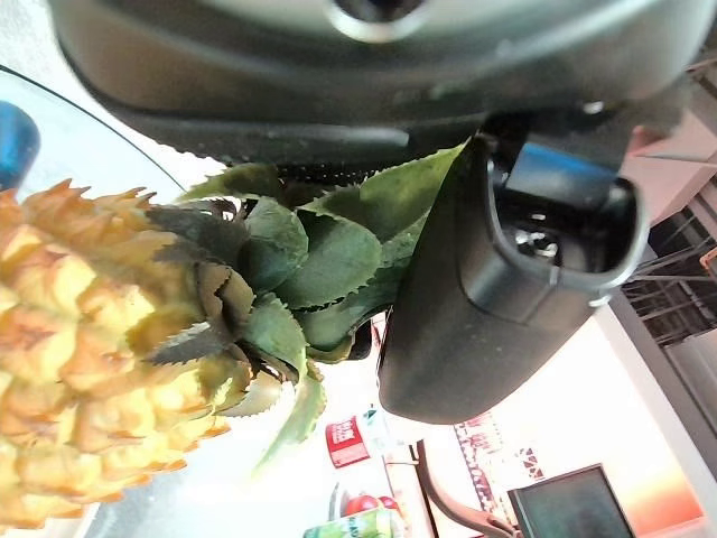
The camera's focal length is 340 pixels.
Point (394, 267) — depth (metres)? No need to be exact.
About 0.08m
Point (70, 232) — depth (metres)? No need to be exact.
About 0.08m
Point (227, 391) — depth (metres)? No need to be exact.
About 0.08m
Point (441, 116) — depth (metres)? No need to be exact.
About 0.05m
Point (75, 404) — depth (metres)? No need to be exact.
About 0.07m
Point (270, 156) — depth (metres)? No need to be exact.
About 0.06m
